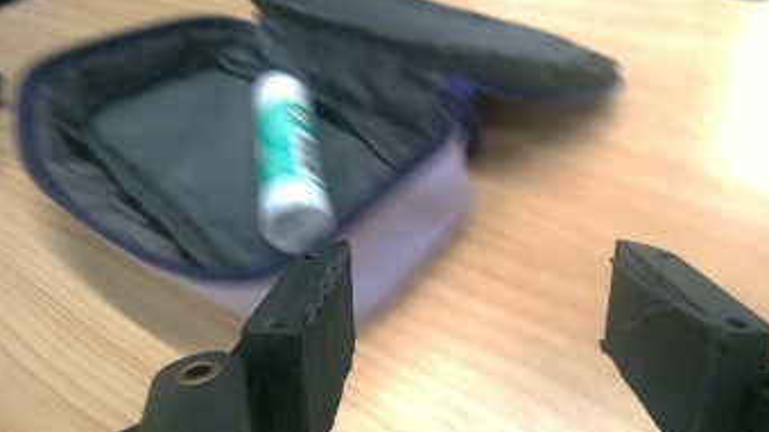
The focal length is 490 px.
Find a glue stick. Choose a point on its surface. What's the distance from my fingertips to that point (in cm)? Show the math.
Where the fingertips would meet: pixel (479, 277), depth ≈ 11.2 cm
Glue stick: pixel (295, 211), depth ≈ 17.6 cm
Forward = object depth - fingertip depth = 17.6 - 11.2 = 6.4 cm
Right of the fingertips ≈ -6.1 cm
Down from the fingertips ≈ -2.0 cm
Total distance = √(forward² + right² + down²) = √(6.4² + (-6.1)² + (-2.0)²) = 9.1 cm
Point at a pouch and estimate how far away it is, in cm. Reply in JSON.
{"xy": [136, 123], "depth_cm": 25.5}
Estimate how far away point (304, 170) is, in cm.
18.8
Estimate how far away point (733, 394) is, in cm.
7.0
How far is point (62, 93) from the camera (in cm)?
24.2
